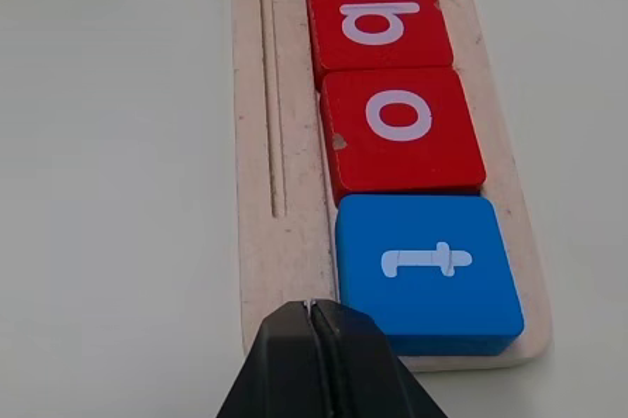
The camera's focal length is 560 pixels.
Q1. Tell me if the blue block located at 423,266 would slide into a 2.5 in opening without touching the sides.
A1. Yes.

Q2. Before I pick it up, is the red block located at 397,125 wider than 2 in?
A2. No.

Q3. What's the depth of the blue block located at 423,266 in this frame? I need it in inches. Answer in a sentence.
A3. The depth is 4.3 in.

